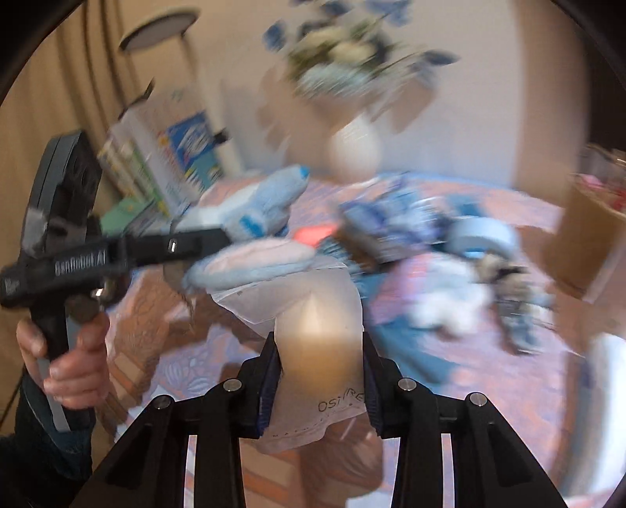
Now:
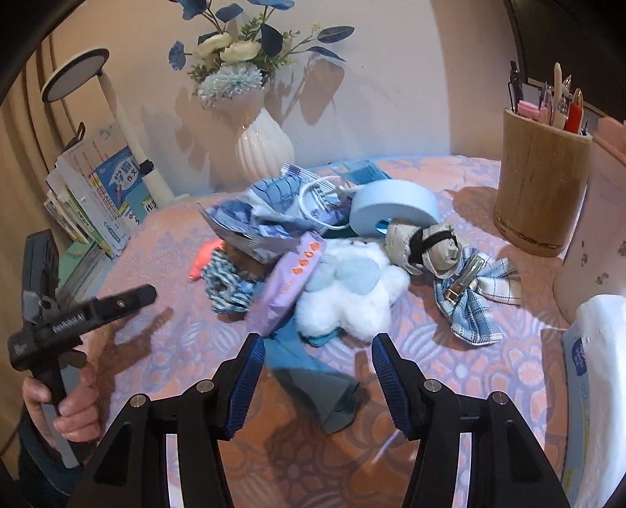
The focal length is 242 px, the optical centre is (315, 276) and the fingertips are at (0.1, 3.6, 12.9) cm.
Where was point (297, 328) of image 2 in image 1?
[406, 320]
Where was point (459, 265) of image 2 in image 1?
[526, 293]
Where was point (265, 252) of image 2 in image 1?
[389, 255]
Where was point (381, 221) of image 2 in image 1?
[477, 249]
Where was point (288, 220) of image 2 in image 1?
[409, 231]
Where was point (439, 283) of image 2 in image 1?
[503, 302]
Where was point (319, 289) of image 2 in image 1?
[430, 292]
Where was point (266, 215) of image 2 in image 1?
[397, 226]
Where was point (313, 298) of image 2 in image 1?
[425, 298]
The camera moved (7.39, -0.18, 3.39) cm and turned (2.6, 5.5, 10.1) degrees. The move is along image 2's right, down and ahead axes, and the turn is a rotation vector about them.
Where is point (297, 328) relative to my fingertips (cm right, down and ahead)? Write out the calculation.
Match in image 1: (406, 320)
Lens distortion: too large to triangulate
Depth by eye ≈ 15.1 cm
Right of the camera = (x − centre x) × depth ÷ focal length = (297 − 315) × 15.1 ÷ 242 = -1.1 cm
Down from the camera = (y − centre y) × depth ÷ focal length = (328 − 276) × 15.1 ÷ 242 = 3.2 cm
Offset = (right, down, depth) − fingertips = (-1.1, 3.2, 15.1) − (0.1, 3.6, 12.9) = (-1.2, -0.4, 2.2) cm
If I closed now, would that point be between the fingertips? no
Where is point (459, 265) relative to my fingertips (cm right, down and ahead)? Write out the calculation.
Match in image 1: (526, 293)
Lens distortion: too large to triangulate
Depth by eye ≈ 12.9 cm
Right of the camera ≈ 8.8 cm
Down from the camera ≈ -0.7 cm
Offset = (right, down, depth) − fingertips = (8.8, -0.7, 12.9) − (0.1, 3.6, 12.9) = (8.7, -4.3, 0.0) cm
If I closed now, would that point be between the fingertips? no
